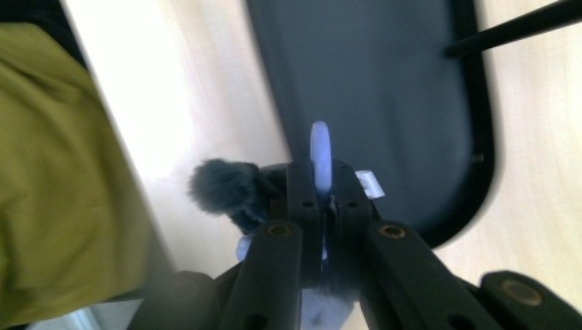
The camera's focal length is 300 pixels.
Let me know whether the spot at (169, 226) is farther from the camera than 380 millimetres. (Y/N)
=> N
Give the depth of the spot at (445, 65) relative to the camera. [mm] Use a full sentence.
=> Measured from the camera, the spot at (445, 65) is 233 millimetres away.
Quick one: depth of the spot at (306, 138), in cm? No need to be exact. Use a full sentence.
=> From the lens, the spot at (306, 138) is about 25 centimetres away.
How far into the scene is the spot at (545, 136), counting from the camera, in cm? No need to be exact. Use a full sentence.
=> The camera is separated from the spot at (545, 136) by 24 centimetres.
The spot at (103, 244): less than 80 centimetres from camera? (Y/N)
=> Y
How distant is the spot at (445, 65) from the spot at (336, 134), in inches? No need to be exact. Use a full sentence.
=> The actual distance between the spot at (336, 134) and the spot at (445, 65) is close to 4 inches.
